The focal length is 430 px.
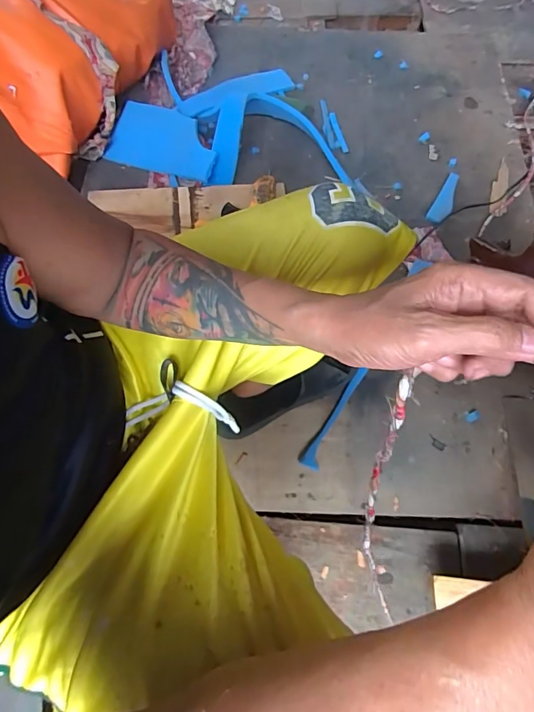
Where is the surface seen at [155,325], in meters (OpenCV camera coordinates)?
(-0.091, -0.029, 0.366)

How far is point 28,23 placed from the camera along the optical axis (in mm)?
771

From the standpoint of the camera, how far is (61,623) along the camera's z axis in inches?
14.52

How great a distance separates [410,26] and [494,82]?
35.3 cm

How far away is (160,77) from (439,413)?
1027 millimetres

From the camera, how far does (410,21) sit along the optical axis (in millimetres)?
1130

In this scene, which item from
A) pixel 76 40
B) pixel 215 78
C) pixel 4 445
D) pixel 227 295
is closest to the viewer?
pixel 4 445

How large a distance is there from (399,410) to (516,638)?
0.177 m

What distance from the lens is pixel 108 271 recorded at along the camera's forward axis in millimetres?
338

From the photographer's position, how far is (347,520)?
76.2 cm

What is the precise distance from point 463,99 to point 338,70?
32.5 cm

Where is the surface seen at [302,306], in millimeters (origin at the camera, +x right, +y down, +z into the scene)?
(25, -35, 282)

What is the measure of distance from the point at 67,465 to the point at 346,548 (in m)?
0.540

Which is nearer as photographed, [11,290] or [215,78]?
[11,290]

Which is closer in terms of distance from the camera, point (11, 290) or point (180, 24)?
point (11, 290)

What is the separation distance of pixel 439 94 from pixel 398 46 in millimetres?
202

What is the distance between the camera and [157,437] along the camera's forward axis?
1.327 ft

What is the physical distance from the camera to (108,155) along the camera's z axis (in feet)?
3.106

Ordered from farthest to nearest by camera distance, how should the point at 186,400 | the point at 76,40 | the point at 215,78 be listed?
1. the point at 215,78
2. the point at 76,40
3. the point at 186,400

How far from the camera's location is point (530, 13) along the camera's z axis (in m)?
1.118

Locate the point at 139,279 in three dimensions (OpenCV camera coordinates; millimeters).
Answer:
(-100, -64, 347)

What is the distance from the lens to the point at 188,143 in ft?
3.017

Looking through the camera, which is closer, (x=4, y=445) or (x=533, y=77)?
(x=4, y=445)
